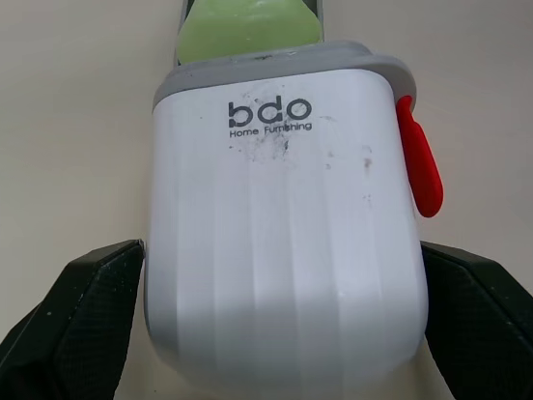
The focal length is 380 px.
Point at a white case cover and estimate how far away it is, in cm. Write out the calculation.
Location: (285, 233)
Edge pixels: (148, 235), (415, 220)
Size in pixels = √((415 − 148)² + (235 − 220)²) = 267 px
Physical size ≈ 5.7 cm
Distance from the camera = focal length × physical size ÷ size in pixels = 380 × 5.7 ÷ 267 = 8.1 cm
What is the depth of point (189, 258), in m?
0.077
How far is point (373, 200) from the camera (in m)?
0.077
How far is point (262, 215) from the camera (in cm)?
7.8
